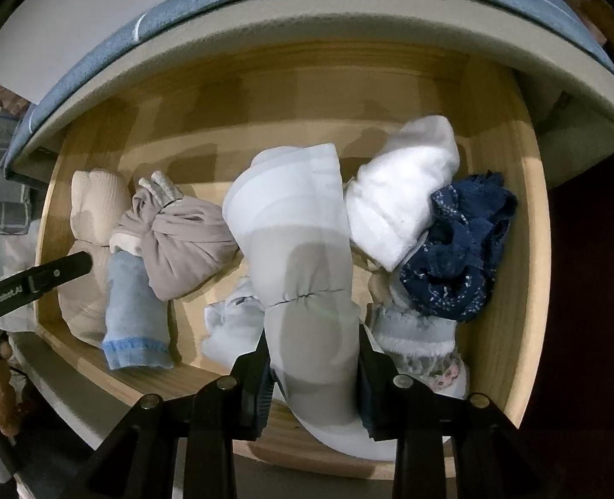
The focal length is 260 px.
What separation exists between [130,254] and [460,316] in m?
0.23

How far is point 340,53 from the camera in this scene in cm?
18.1

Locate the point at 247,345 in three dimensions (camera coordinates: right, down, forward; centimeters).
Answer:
(-3.3, 5.3, 13.6)

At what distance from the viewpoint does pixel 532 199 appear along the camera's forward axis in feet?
0.30

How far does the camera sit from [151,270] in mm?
162

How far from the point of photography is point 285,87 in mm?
207

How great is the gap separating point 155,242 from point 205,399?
0.13 meters

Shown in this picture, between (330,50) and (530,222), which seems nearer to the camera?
(530,222)

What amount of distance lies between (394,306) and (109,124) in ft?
1.21

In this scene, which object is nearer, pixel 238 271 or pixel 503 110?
pixel 503 110

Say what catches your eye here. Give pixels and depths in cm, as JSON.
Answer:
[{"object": "beige bra", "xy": [88, 232], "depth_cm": 16.7}, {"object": "drawer", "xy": [519, 274], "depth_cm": 9.8}, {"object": "pale grey-white folded garment", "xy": [298, 241], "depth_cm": 10.0}, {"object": "white roll", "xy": [400, 190], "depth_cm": 12.5}]

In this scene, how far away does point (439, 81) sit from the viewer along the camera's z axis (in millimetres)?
178

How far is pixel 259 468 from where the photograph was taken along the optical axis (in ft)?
0.31

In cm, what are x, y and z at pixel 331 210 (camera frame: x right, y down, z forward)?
(1.0, -1.6, 11.0)

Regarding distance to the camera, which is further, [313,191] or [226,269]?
[226,269]

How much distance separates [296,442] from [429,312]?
0.10 m

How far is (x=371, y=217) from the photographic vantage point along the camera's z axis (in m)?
0.13

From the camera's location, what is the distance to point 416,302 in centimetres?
13.4
